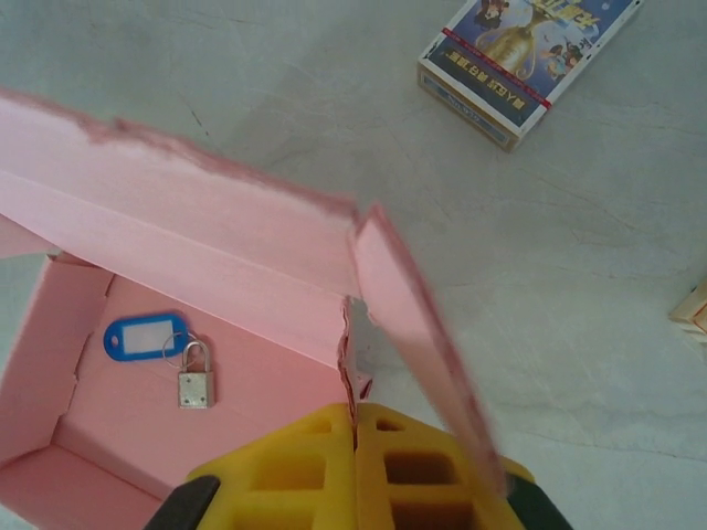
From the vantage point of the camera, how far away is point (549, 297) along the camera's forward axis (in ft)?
0.645

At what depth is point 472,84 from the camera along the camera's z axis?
0.192 meters

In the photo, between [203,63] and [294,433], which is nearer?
[294,433]

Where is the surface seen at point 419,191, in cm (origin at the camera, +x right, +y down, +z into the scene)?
(3.4, -3.6, 21.1)

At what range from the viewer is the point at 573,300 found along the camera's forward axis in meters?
0.195

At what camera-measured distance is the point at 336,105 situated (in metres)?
0.222

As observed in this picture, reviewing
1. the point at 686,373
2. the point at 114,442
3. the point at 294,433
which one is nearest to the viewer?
the point at 294,433

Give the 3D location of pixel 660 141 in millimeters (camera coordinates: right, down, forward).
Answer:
(140, -56, 194)

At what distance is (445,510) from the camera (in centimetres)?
5.8

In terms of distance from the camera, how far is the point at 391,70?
0.218 m

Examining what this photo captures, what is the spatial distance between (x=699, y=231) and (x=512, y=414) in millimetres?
115

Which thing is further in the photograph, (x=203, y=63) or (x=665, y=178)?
(x=203, y=63)

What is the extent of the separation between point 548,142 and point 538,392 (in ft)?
0.378

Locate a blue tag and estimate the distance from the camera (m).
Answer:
(144, 336), 0.223 m

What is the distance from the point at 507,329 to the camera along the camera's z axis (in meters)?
0.199

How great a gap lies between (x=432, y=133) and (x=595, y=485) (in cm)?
17.6

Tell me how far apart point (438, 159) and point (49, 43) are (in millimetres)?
240

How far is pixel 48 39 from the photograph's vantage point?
0.841 ft

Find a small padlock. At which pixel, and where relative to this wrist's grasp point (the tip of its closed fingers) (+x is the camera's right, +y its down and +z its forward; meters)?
(194, 382), offset (-0.077, 0.022, 0.120)
